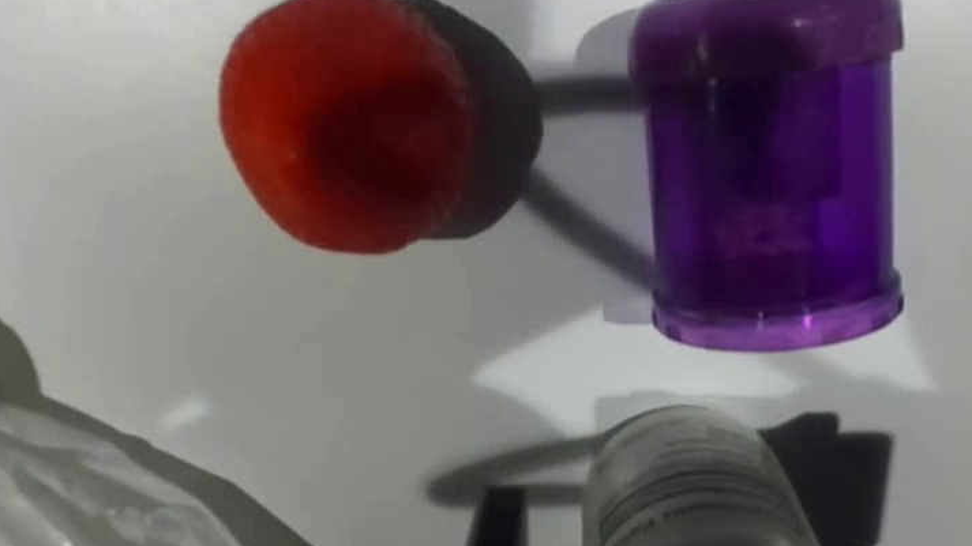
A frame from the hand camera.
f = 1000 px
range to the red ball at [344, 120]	16.1 centimetres
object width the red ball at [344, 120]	4.1 centimetres
